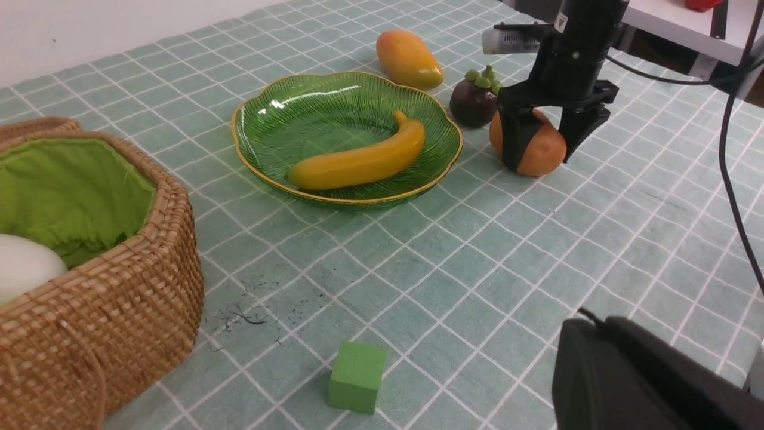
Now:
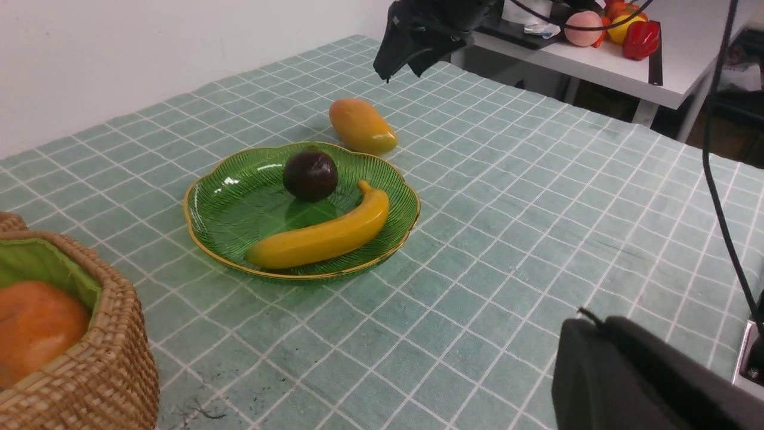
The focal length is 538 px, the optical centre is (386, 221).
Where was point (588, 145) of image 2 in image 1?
[640, 94]
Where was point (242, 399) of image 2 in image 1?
[281, 309]
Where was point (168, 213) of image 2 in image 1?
[215, 133]
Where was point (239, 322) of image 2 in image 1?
[281, 239]
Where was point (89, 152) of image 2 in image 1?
[140, 70]
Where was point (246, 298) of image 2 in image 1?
[288, 218]
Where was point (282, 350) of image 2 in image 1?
[320, 269]
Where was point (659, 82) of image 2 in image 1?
[721, 36]
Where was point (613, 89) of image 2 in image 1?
[672, 41]
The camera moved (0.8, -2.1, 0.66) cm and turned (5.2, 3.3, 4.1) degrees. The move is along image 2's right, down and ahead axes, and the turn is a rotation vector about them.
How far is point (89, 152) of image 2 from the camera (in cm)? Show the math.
Same point in image 1: (140, 70)
Lens distortion: small
With the camera's turn undone = (140, 70) rotated by (-5.2, -3.3, -4.1) degrees = (98, 137)
Disparity in y = 137 - 152 = -15 px
Pixels from centre = 137 - 221 = -84 px
Depth = (focal length * move down - pixels from centre * move ahead) / disparity = (538 * (-2.1) - (-84) * 0.66) / (-15) = (-1129.8 - (-55.44)) / (-15) = -1074.36 / (-15) = 71.6 cm
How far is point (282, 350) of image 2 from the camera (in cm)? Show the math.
Same point in image 1: (320, 269)
Lens distortion: small
With the camera's turn undone = (320, 269) rotated by (-5.2, -3.3, -4.1) degrees = (293, 325)
Disparity in y = 325 - 350 = -25 px
Pixels from centre = 325 - 221 = 104 px
Depth = (focal length * move down - pixels from centre * move ahead) / disparity = (538 * (-2.1) - 104 * 0.66) / (-25) = (-1129.8 - 68.64) / (-25) = -1198.44 / (-25) = 47.9 cm
